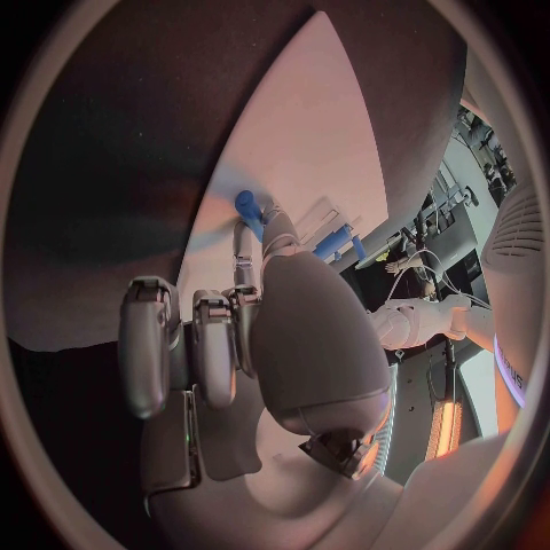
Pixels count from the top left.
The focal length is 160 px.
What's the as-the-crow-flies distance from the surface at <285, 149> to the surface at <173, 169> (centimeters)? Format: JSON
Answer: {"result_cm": 6.7}
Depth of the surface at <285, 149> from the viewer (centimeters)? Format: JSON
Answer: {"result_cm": 8.4}
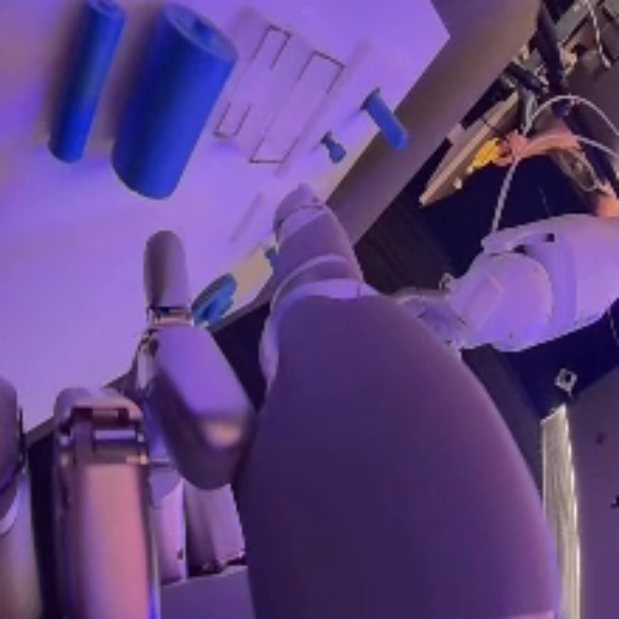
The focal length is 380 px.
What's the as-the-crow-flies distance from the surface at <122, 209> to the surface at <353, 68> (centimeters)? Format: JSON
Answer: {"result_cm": 17.2}
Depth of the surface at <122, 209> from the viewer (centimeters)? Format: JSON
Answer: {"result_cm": 18.7}
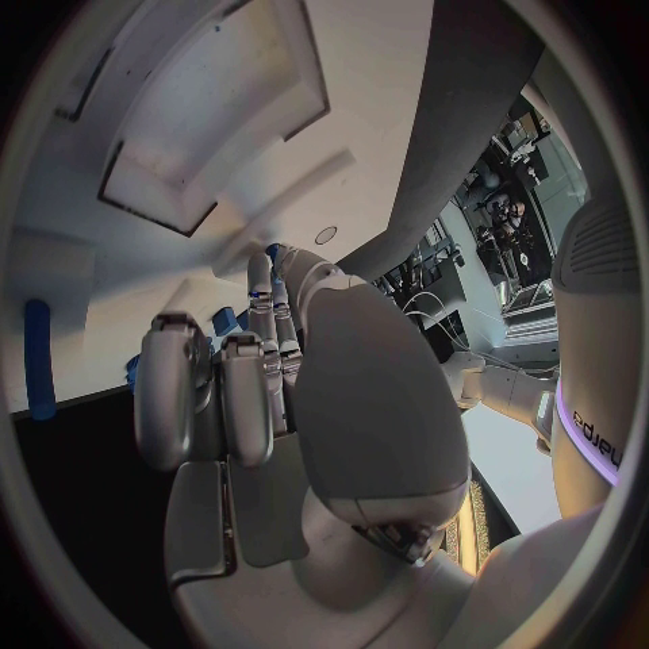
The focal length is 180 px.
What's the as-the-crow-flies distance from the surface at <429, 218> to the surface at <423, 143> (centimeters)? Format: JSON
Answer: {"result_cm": 23.5}
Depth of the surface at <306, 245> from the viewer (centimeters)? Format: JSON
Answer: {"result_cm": 15.2}
